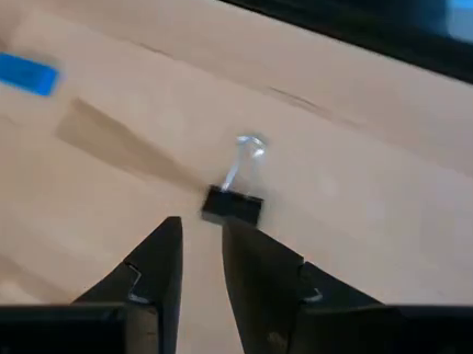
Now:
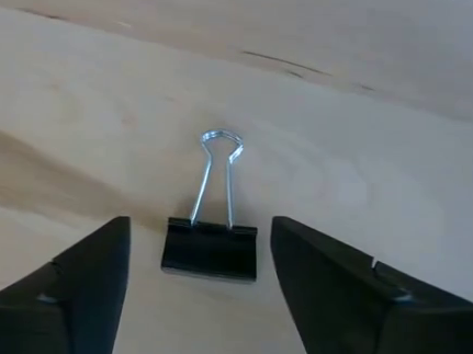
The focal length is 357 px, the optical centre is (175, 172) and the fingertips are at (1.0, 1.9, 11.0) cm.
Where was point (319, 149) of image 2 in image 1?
[313, 157]
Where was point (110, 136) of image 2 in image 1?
[180, 129]
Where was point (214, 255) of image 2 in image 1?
[233, 210]
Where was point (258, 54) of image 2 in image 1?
[280, 91]
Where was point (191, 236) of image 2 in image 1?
[222, 198]
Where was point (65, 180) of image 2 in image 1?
[148, 153]
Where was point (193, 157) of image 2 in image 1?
[231, 150]
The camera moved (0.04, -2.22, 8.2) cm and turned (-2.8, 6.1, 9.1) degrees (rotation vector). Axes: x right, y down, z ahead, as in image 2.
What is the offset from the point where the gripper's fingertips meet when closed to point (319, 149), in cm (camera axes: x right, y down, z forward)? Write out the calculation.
Same point in image 1: (313, 157)
Lens distortion: small
Without the rotation = (313, 157) rotated by (2.8, -6.1, -9.1) degrees = (266, 122)
Disparity in x = 266 - 319 = -53 px
Pixels from centre = 266 - 175 = 91 px
Depth = (focal length * move right - pixels from centre * move ahead) / disparity = (357 * 0.04 - 91 * 8.2) / (-53) = (14.28 - 746.2) / (-53) = -731.92 / (-53) = 13.8 cm
Right of the camera = (x - centre x) * depth / focal length = (319 - 175) * 13.8 / 357 = 5.6 cm
Down from the camera = (y - centre y) * depth / focal length = (149 - 172) * 13.8 / 357 = -0.9 cm
Offset = (right, down, depth) - fingertips = (5.6, -0.9, 13.8) - (1.0, 1.9, 11.0) = (4.6, -2.8, 2.8) cm
If I closed now, would that point be between the fingertips? no
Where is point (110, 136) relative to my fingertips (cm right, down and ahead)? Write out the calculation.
Same point in image 1: (180, 129)
Lens distortion: small
Without the rotation = (180, 129) rotated by (2.8, -6.1, -9.1) degrees = (134, 114)
Disparity in x = 134 - 110 = 24 px
Pixels from centre = 134 - 175 = -41 px
Depth = (focal length * move right - pixels from centre * move ahead) / disparity = (357 * 0.04 - (-41) * 8.2) / 24 = (14.28 - (-336.2)) / 24 = 350.48 / 24 = 14.6 cm
Right of the camera = (x - centre x) * depth / focal length = (110 - 175) * 14.6 / 357 = -2.7 cm
Down from the camera = (y - centre y) * depth / focal length = (136 - 172) * 14.6 / 357 = -1.5 cm
Offset = (right, down, depth) - fingertips = (-2.7, -1.5, 14.6) - (1.0, 1.9, 11.0) = (-3.7, -3.4, 3.6) cm
If I closed now, would that point be between the fingertips? no
